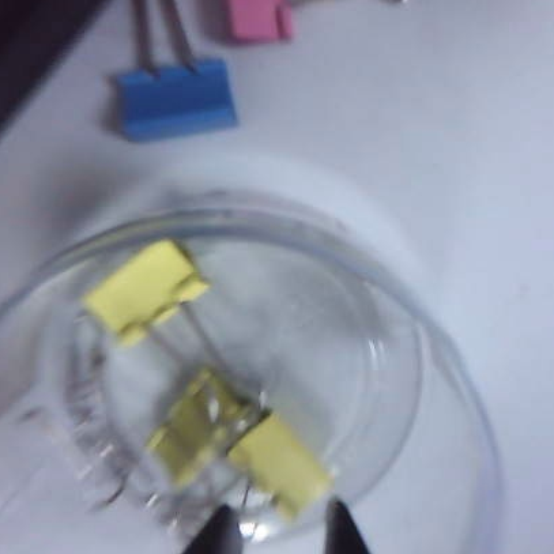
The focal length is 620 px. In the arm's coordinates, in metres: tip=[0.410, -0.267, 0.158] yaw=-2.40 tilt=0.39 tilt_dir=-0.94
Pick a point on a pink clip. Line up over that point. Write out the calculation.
Pink clip: at (260, 14)
Where the gripper would land: (300, 384)
Gap right in the image ≈ -0.010 m
Gap up in the image ≈ 0.090 m
Image right, in the arm's axes = (cos(yaw), sin(yaw)) = (cos(-2.40), sin(-2.40)) = (-0.737, -0.675)
Image up, in the arm's axes = (-sin(yaw), cos(yaw)) = (0.675, -0.737)
Move = gap right * image right + gap up * image up = -0.010 * (-0.737, -0.675) + 0.090 * (0.675, -0.737) = (0.068, -0.060) m
Goal = tip + move = (0.410, -0.267) + (0.068, -0.060) = (0.478, -0.327) m
Length of the move = sqrt(0.068^2 + (-0.060)^2) = 0.091 m
Lined up already (within 0.02 m)? 0.091 >= 0.02, so no
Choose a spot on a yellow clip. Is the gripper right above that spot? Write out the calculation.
Yellow clip: at (139, 296)
Where the gripper would land: (300, 384)
Gap right in the image ≈ -0.038 m
Gap up in the image ≈ 0.025 m
Image right, in the arm's axes = (cos(yaw), sin(yaw)) = (cos(-2.40), sin(-2.40)) = (-0.737, -0.675)
Image up, in the arm's axes = (-sin(yaw), cos(yaw)) = (0.675, -0.737)
Move = gap right * image right + gap up * image up = -0.038 * (-0.737, -0.675) + 0.025 * (0.675, -0.737) = (0.045, 0.007) m
Goal = tip + move = (0.410, -0.267) + (0.045, 0.007) = (0.455, -0.260) m
Length of the move = sqrt(0.045^2 + 0.007^2) = 0.046 m
Lined up (within 0.02 m)? 0.046 >= 0.02, so no
